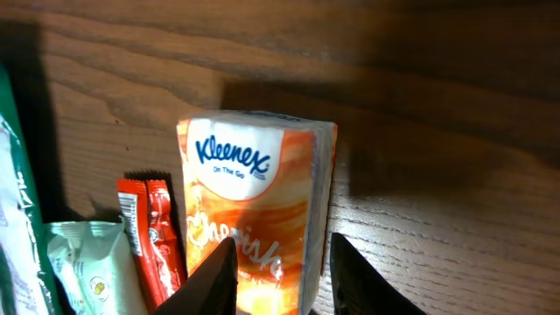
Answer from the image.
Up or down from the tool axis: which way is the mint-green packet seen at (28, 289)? Shift down.
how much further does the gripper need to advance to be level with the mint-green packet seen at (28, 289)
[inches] Estimated 2.4 inches.
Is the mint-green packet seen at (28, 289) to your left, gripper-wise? Yep
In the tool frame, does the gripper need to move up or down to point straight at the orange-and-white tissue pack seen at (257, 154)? It's up.
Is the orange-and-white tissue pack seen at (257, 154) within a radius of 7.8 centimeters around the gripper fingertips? Yep
